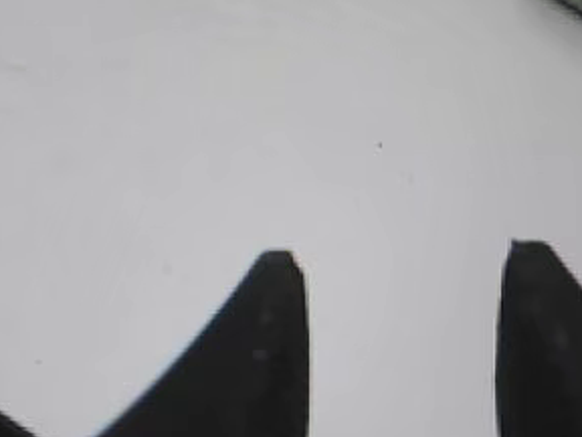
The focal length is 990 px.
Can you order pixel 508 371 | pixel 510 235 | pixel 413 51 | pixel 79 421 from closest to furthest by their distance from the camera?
pixel 508 371
pixel 79 421
pixel 510 235
pixel 413 51

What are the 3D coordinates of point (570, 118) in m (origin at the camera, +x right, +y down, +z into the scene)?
(0.130, -0.046, 0.451)

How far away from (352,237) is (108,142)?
114mm

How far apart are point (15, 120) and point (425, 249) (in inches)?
7.31

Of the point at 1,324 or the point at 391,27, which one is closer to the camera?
the point at 1,324

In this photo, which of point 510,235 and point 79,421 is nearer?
point 79,421

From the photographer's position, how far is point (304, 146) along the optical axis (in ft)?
1.446

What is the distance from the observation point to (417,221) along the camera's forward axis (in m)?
0.421

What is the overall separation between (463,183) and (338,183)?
2.17 inches

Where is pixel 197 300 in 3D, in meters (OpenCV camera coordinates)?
(-0.036, 0.032, 0.402)

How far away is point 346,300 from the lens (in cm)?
40.2

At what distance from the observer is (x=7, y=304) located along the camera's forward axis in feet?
1.321

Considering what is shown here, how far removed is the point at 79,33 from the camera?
18.65 inches

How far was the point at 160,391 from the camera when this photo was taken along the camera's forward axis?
0.293 ft

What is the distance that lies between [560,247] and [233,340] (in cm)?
34.0

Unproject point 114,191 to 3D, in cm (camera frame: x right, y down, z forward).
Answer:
(-7.3, -1.2, 42.8)

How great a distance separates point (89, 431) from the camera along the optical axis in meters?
0.377

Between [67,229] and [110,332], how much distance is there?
50 millimetres

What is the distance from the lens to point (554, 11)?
19.18 inches

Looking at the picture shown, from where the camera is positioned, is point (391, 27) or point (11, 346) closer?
point (11, 346)

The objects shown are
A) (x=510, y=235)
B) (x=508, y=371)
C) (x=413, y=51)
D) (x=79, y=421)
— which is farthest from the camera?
(x=413, y=51)

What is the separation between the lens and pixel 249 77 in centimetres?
46.1

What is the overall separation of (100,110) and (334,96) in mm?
104
